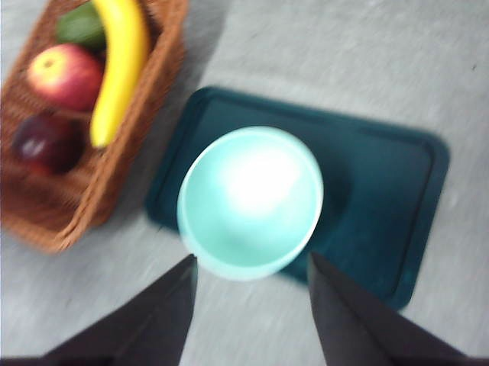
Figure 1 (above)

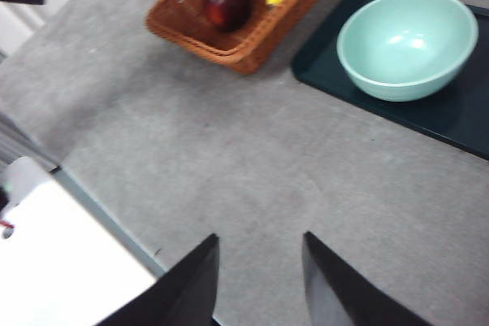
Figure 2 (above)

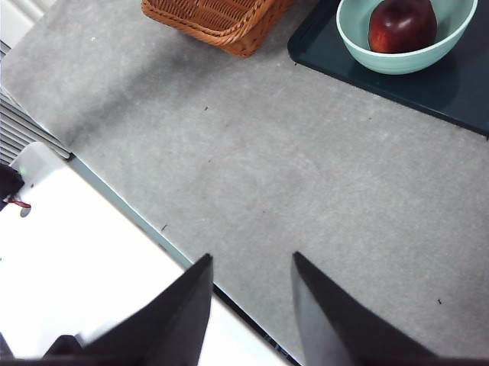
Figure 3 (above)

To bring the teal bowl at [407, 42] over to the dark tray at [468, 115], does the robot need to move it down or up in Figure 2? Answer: down
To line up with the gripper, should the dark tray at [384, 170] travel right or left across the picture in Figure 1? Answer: left
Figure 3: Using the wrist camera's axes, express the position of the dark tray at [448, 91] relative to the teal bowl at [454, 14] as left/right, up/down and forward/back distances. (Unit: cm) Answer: 0 left, 7 down and 0 forward
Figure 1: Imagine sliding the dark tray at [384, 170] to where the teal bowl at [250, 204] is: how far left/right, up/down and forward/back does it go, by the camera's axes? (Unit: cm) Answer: 12 left, 3 down and 3 forward
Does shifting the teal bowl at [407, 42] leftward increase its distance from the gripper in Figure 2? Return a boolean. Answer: False
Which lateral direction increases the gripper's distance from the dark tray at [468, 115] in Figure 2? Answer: left
